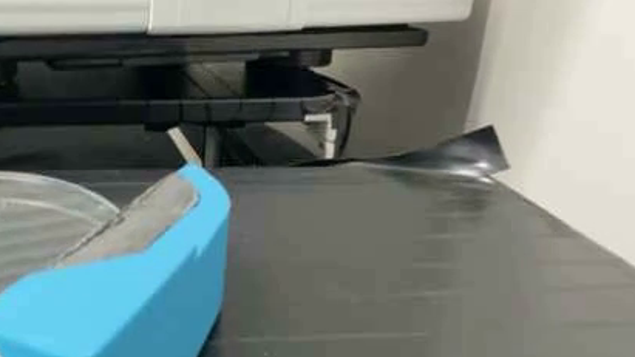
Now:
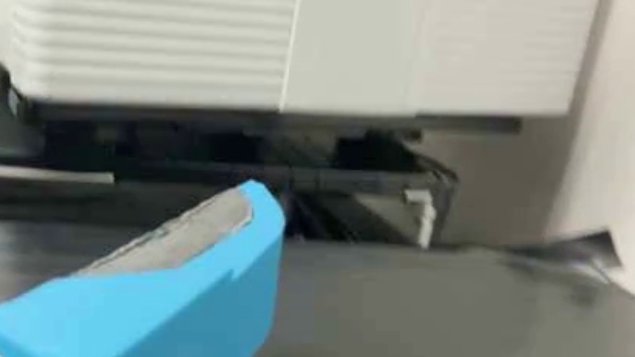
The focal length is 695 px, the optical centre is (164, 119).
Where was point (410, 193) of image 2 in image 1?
[309, 118]
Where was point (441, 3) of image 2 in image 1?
out of view
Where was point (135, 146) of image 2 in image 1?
[11, 88]
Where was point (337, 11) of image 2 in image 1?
out of view
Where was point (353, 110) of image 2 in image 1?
[232, 27]
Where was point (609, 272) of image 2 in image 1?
[496, 176]
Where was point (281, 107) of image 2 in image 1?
[150, 29]
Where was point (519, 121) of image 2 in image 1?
[419, 31]
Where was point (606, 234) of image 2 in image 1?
[491, 134]
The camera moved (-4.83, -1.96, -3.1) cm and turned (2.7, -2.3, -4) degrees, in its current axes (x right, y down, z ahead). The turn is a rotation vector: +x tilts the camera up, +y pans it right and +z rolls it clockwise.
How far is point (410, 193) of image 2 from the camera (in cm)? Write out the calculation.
In image 1: (309, 118)
Lens distortion: small
Corrected for the turn = (309, 118) rotated by (-2.7, 2.3, 4) degrees = (337, 162)
Parallax in x = 337 - 410 = -73 px
Pixels from centre = 337 - 164 = 173 px
Depth = (focal length · move right - pixels from centre · move ahead) / parallax = (695 · (-4.83) - 173 · (-3.1)) / (-73) = (-3356.85 - (-536.3)) / (-73) = -2820.55 / (-73) = 38.6 cm
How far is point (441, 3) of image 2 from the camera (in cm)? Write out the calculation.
In image 1: out of view, so can't triangulate
Depth ≈ 33.6 cm
